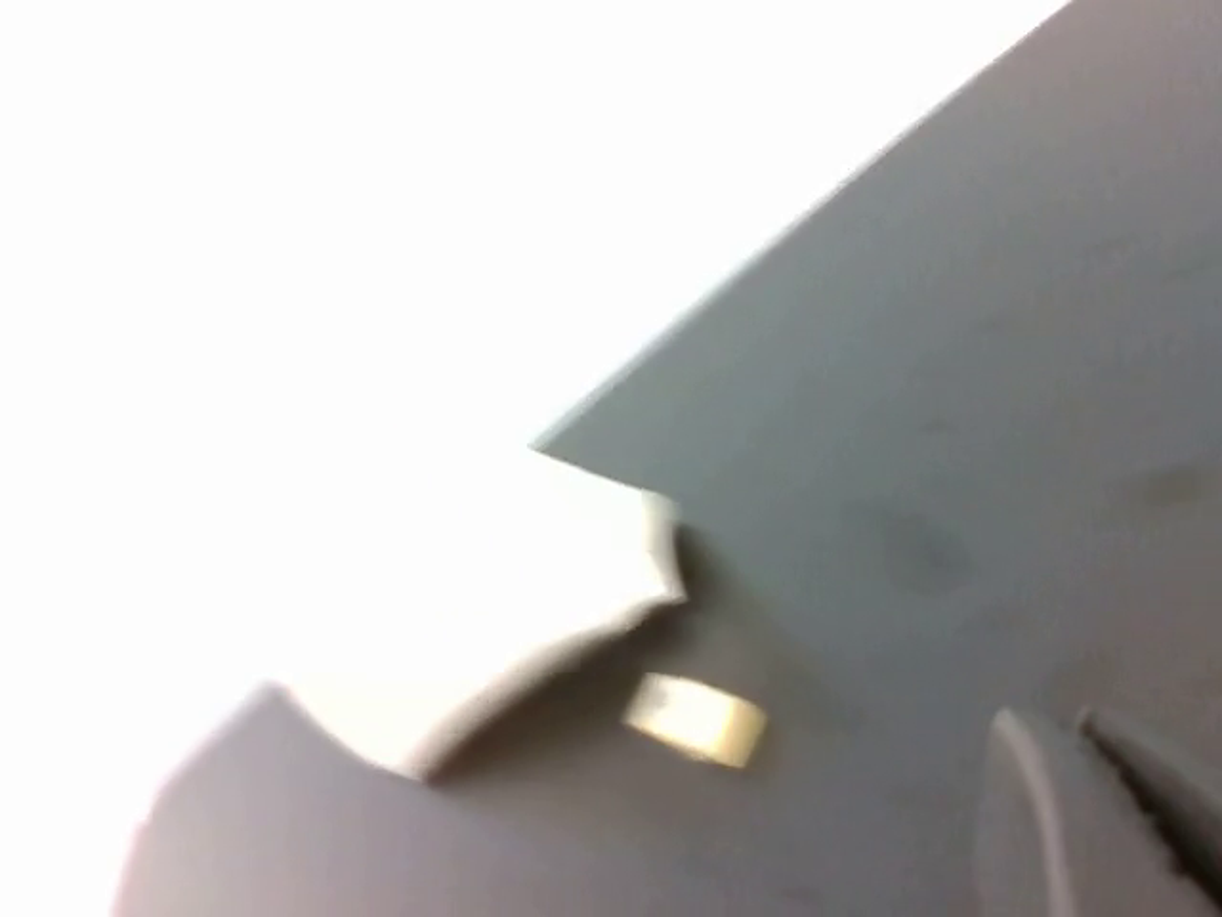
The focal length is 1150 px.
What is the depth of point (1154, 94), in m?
0.43
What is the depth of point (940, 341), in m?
0.43
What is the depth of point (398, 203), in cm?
64.2
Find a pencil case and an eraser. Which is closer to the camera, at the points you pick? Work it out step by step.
Pencil case: at (556, 595), depth ≈ 49.8 cm
Eraser: at (697, 721), depth ≈ 41.7 cm
Comparison: 41.7 < 49.8
Closer to the camera: eraser
